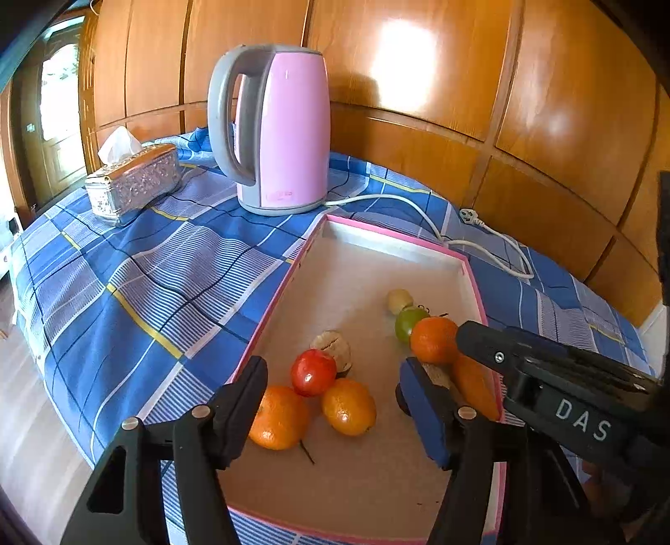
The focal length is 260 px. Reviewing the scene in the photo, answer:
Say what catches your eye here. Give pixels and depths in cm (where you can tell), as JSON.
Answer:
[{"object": "oranges", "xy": [348, 407], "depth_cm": 14.1}, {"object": "tissue box", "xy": [134, 182], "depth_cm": 30.3}, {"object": "kettle", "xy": [289, 130], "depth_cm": 27.1}, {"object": "wall panels", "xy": [419, 63]}, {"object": "checked tablecloth", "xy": [138, 268], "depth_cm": 23.9}]

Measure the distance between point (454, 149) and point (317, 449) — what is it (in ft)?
1.651

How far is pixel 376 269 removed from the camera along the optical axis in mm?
285

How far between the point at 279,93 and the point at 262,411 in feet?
1.051

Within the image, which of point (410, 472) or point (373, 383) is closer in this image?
point (410, 472)

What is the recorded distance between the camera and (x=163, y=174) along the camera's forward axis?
35.9 centimetres

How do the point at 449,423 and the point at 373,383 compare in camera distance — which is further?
the point at 373,383

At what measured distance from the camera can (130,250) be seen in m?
0.255

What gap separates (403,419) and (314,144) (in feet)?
1.074

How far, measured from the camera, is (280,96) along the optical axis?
9.32 inches

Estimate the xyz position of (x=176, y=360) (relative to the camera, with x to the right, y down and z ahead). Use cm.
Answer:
(-12.2, 5.3, 16.9)

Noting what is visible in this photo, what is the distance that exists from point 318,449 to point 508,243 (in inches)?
18.44

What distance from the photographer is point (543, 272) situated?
1.202 feet

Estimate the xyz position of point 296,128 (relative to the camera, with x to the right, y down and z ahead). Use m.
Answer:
(-0.045, -0.203, 0.273)

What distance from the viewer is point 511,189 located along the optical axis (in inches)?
15.11

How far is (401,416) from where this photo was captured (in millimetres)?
168

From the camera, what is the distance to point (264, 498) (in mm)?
114

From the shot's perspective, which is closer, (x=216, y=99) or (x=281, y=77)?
(x=216, y=99)
